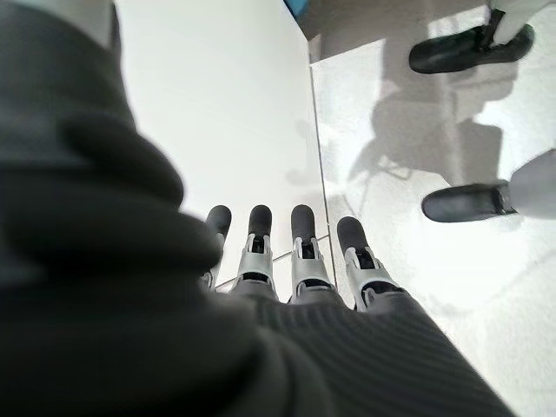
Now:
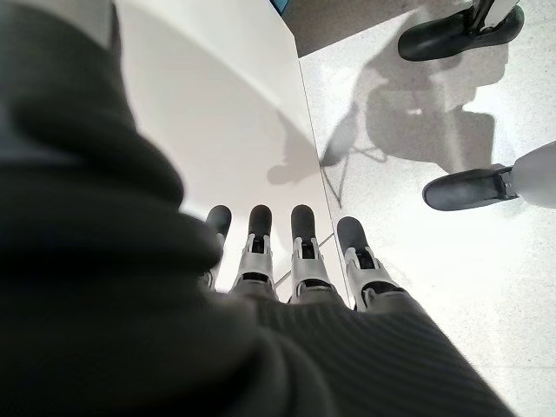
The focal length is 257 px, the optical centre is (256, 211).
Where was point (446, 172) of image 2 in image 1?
[447, 184]
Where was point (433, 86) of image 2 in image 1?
[440, 99]
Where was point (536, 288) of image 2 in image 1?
[529, 308]
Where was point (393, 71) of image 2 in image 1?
[402, 82]
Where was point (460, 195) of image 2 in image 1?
[458, 208]
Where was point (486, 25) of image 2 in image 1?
[496, 42]
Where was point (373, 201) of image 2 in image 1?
[371, 208]
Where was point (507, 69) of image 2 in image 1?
[515, 86]
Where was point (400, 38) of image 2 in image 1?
[412, 51]
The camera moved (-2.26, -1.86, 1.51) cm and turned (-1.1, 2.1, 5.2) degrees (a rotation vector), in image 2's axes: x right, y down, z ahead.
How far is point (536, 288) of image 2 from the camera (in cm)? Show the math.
Same point in image 1: (529, 308)
Lens distortion: too large to triangulate
Depth ~ 44.7 cm
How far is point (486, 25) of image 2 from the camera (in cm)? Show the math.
Same point in image 1: (496, 42)
Lens distortion: too large to triangulate
Depth ~ 41.1 cm
